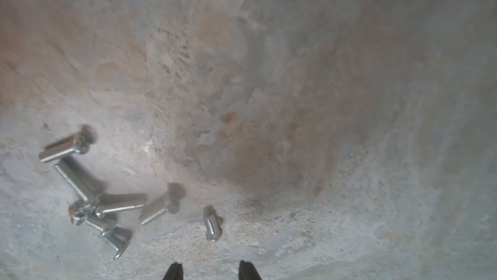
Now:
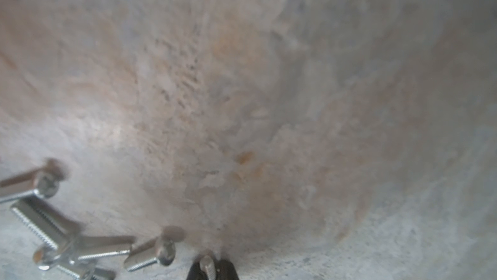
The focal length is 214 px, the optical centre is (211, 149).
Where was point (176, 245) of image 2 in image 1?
[180, 201]
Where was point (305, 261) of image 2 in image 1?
[291, 216]
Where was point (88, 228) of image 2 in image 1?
[111, 186]
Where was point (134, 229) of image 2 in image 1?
[146, 187]
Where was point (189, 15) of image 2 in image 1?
[179, 10]
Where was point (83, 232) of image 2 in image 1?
[106, 190]
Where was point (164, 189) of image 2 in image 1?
[168, 148]
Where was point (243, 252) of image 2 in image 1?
[237, 207]
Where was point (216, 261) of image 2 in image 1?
[216, 215]
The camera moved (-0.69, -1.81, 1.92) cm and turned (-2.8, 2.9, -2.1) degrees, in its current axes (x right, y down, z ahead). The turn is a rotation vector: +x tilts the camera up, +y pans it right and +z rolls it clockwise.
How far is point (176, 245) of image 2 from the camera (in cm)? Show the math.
Same point in image 1: (180, 201)
Lens distortion: small, but non-square pixels can throw off triangulation
Depth ≈ 8.8 cm
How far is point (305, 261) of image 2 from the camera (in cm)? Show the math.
Same point in image 1: (291, 216)
Lens distortion: small, but non-square pixels can throw off triangulation
Depth ≈ 9.5 cm
